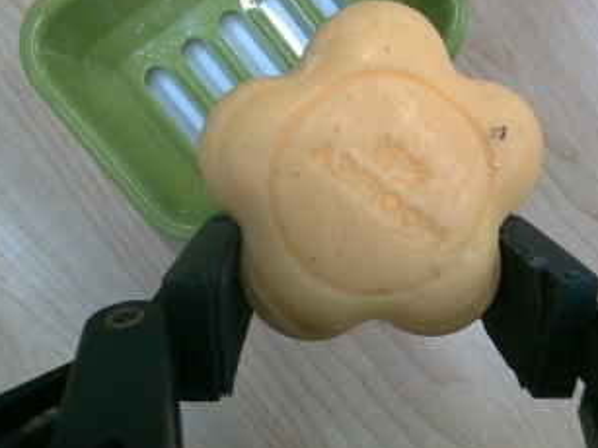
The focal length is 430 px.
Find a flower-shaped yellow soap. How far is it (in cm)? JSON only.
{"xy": [371, 152], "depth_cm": 6.8}
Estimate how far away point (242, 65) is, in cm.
15.6
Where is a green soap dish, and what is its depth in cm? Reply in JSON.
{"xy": [133, 55], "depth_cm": 15.4}
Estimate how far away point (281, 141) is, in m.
0.069
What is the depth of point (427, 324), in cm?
7.6
